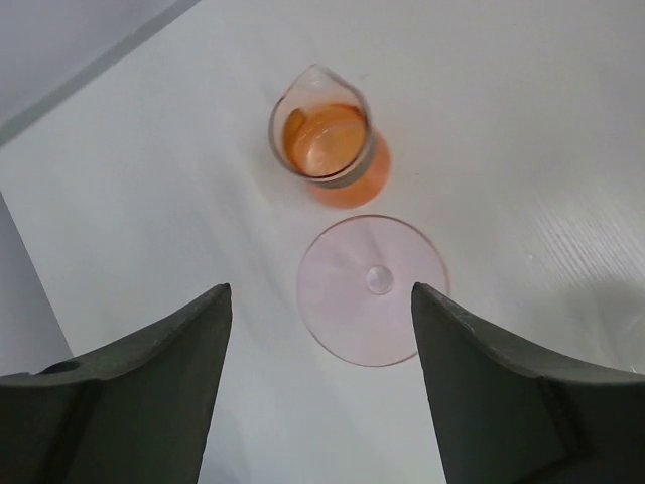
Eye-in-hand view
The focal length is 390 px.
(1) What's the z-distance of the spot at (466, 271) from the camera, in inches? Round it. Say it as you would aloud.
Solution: Fifteen inches.
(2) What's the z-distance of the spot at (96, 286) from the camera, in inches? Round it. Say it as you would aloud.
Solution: Eighteen inches.
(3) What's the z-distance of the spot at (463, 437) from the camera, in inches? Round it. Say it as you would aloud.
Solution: Four inches.
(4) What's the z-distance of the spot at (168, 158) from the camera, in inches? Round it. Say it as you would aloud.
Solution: Seventeen inches.
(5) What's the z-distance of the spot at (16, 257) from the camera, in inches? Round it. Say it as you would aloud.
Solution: Nineteen inches.
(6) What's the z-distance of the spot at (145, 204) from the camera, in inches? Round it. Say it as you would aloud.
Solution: Seventeen inches.
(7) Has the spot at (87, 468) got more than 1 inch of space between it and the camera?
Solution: Yep.
